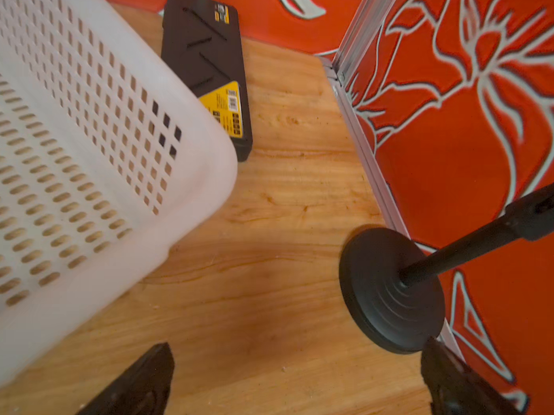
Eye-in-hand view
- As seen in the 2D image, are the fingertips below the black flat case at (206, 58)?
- yes
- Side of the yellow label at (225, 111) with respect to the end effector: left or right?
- left
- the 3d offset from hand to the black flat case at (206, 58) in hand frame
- left: 10.7 cm, up: 9.4 cm, forward: 27.3 cm
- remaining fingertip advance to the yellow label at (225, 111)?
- 21.8 cm
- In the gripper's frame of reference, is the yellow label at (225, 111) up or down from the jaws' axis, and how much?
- up: 4.9 cm
